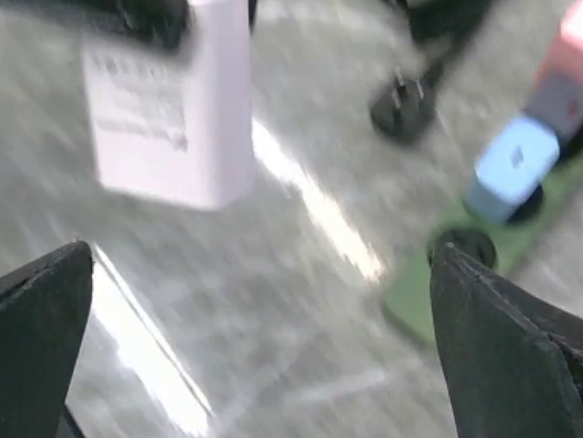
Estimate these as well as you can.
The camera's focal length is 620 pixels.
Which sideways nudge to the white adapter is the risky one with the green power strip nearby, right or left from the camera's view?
Right.
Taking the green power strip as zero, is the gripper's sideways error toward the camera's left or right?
Left.
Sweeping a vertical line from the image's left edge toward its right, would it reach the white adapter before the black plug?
Yes.
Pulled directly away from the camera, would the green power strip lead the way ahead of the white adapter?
Yes.
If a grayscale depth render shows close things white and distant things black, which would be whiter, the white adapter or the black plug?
The white adapter.
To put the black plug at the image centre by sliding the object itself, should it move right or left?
Left.
